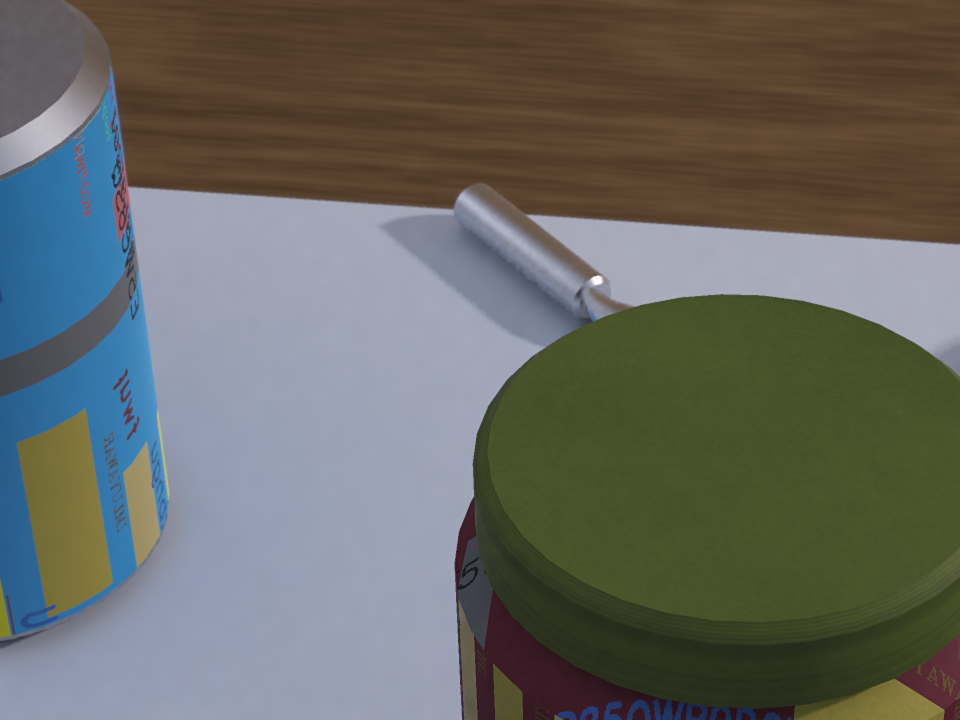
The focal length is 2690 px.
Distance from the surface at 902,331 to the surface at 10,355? ~20.5 cm
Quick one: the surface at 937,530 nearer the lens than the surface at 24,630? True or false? true
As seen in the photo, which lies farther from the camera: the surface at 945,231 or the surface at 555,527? That would be the surface at 945,231.
